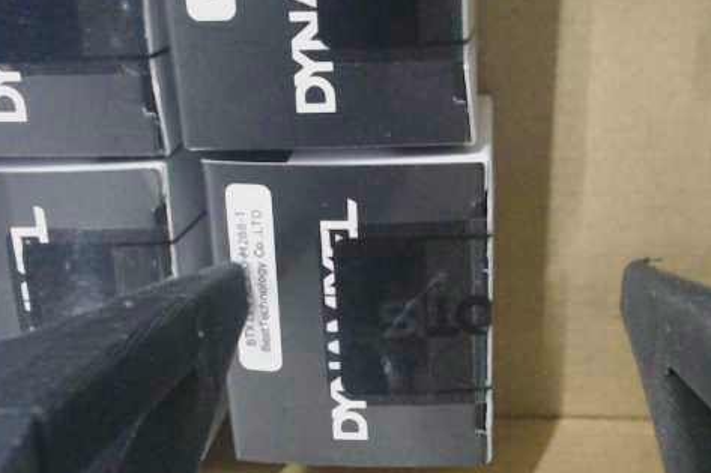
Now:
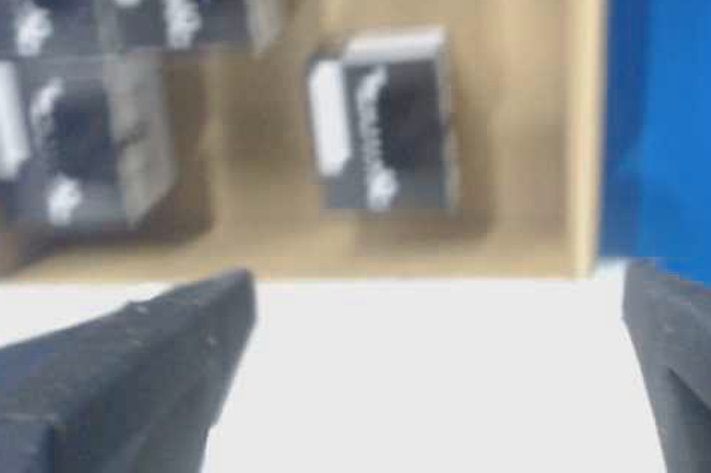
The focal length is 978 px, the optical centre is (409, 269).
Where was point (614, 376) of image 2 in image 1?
out of view
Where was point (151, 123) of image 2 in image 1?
hidden
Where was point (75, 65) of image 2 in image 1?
[78, 186]
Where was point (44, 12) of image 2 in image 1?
[10, 80]
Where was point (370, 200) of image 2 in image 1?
hidden
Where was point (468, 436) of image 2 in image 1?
out of view
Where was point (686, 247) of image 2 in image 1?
out of view
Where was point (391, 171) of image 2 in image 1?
out of view
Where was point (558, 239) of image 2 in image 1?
out of view
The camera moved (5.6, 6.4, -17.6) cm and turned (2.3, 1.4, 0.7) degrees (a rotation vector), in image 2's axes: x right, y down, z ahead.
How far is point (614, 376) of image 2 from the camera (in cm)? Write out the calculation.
In image 1: out of view, so can't triangulate
Depth ≈ 42.6 cm
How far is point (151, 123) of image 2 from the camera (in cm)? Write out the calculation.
In image 1: hidden, so can't triangulate
Depth ≈ 37.5 cm
